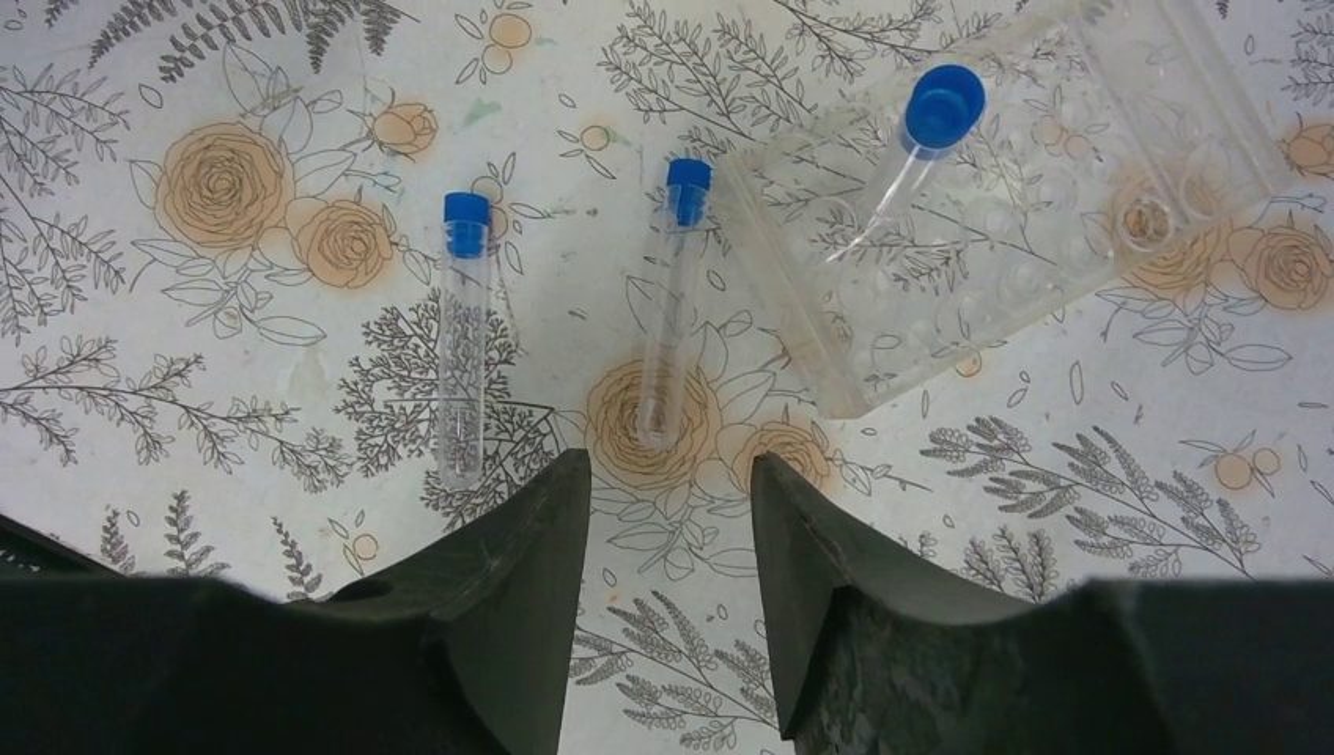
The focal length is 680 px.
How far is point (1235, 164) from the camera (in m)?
0.213
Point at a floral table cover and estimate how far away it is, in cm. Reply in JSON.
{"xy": [243, 137], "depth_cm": 20.5}
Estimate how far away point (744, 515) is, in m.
0.202
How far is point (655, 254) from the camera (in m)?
0.206
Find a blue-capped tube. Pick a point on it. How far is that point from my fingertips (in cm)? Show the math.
Where the fingertips would meet: pixel (669, 469), depth ≈ 14.9 cm
Blue-capped tube: pixel (464, 290), depth ≈ 20.3 cm
Forward = object depth - fingertip depth = 20.3 - 14.9 = 5.4 cm
Right of the fingertips ≈ -6.1 cm
Down from the fingertips ≈ -4.7 cm
Distance = √(forward² + right² + down²) = √(5.4² + (-6.1)² + (-4.7)²) = 9.4 cm
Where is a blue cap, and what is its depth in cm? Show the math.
Location: (947, 103)
Opposite edges: (913, 94), (977, 120)
Span in the image = √((977 - 913)² + (120 - 94)²) = 69 px
True span ≈ 1.2 cm
Distance = focal length · true span / span in the image = 680 · 1.2 / 69 = 11.8 cm
